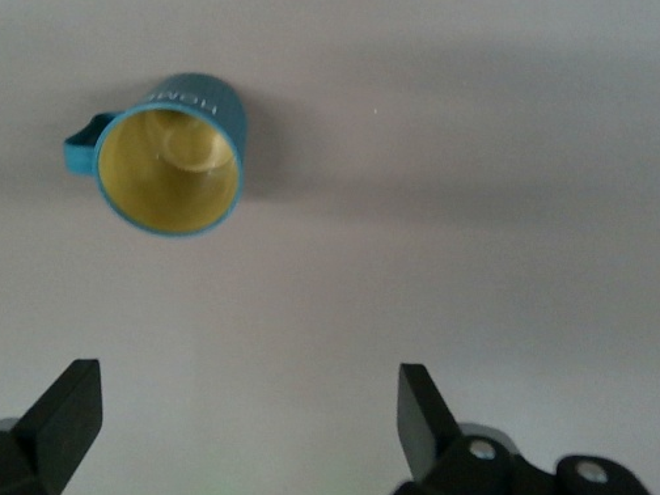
> Is the cup seen at (x=163, y=157) located at a straight-line distance greater than 40 centimetres from the gripper's fingertips?
A: No
B: Yes
A
> Image-frame direction for moving the handle seen at (x=79, y=147) into line with the gripper: left or right?
A: right
B: left
A
> If the gripper travels 7 centimetres the way it's pointing, do its fingertips pass the point level with the handle seen at (x=79, y=147)?
A: Yes
B: No
B
